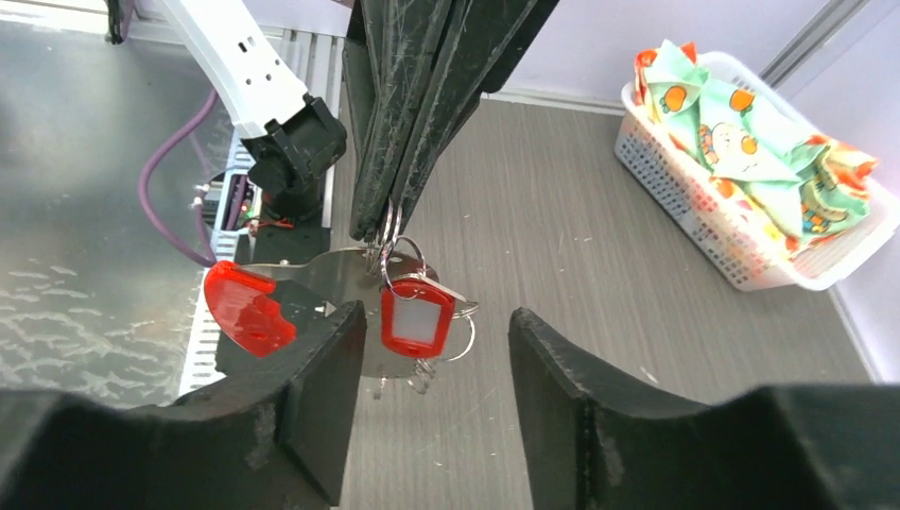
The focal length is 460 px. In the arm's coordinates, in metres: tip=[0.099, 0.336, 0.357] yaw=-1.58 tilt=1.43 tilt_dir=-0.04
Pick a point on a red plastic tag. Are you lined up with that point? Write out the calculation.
Red plastic tag: pixel (417, 317)
Going straight down, the gripper lands at: (435, 316)
Error right in the image ≈ -0.005 m
Error up in the image ≈ 0.000 m
Image right, in the arm's axes = (cos(yaw), sin(yaw)) = (cos(-1.58), sin(-1.58)) = (-0.009, -1.000)
Image up, in the arm's axes = (-sin(yaw), cos(yaw)) = (1.000, -0.009)
Move = error right · image right + error up · image up = -0.005 · (-0.009, -1.000) + 0.000 · (1.000, -0.009) = (0.000, 0.005) m
Target = tip + move = (0.099, 0.336) + (0.000, 0.005) = (0.099, 0.341) m
Distance to move = √(0.000² + 0.005²) = 0.005 m
Lined up (within 0.02 m)? 0.005 < 0.02, so yes
